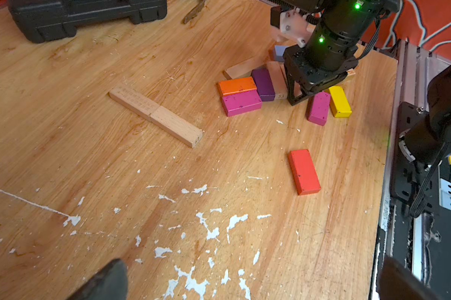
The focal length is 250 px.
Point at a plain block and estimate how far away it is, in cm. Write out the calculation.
Location: (300, 159)
Edge pixels: (298, 150), (310, 193)
Span in pixels = √((310 − 298)² + (193 − 150)²) = 45 px
Physical span ≈ 6.2 cm
Depth = focal length × physical span / span in pixels = 250 × 6.2 / 45 = 34.4 cm
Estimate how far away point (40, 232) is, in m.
0.279
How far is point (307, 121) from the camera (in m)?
0.432
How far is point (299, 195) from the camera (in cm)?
35.5
